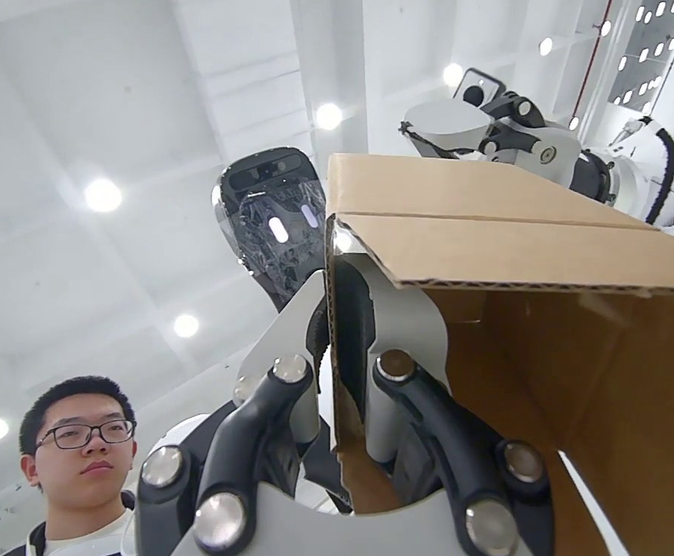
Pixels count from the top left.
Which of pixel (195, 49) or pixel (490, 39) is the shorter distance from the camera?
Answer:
pixel (195, 49)
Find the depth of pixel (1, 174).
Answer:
approximately 12.8 ft
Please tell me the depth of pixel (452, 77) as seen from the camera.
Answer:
approximately 17.3 ft
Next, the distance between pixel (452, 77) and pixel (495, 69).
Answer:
approximately 3.1 ft
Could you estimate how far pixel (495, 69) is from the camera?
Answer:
approximately 18.3 ft
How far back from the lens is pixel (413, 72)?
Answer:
approximately 16.3 ft
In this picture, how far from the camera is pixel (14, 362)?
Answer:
approximately 16.6 ft
